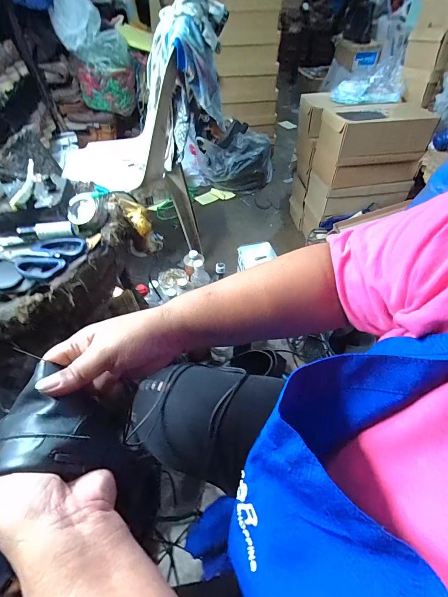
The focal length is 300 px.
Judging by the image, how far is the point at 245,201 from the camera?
5.068 ft

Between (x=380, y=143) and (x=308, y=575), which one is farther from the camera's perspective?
(x=380, y=143)

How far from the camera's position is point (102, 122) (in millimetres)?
1527

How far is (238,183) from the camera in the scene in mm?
1561

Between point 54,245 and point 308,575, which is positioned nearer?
point 308,575

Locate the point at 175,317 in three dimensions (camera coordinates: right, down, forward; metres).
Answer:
(-0.045, 0.018, 0.276)

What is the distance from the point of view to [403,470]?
0.163 meters

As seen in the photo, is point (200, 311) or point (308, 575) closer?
point (308, 575)

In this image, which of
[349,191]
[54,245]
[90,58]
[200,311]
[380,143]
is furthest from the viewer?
[90,58]

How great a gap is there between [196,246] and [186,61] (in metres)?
0.564

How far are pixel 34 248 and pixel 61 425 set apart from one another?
27.9 cm

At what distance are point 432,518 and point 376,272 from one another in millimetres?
156

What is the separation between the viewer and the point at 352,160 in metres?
0.963

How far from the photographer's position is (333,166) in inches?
38.50

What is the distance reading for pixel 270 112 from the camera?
1.748 meters

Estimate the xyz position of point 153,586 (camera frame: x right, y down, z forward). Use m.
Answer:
(-0.044, 0.180, 0.185)

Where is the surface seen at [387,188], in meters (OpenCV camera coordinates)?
(0.585, -0.396, 1.060)

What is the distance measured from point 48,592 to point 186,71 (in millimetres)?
903

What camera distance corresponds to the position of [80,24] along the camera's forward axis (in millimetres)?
1306

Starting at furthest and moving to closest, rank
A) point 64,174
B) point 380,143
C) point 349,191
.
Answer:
point 64,174, point 349,191, point 380,143

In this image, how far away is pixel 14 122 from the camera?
113.9 centimetres

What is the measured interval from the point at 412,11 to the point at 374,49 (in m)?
0.239

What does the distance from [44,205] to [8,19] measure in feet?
4.071
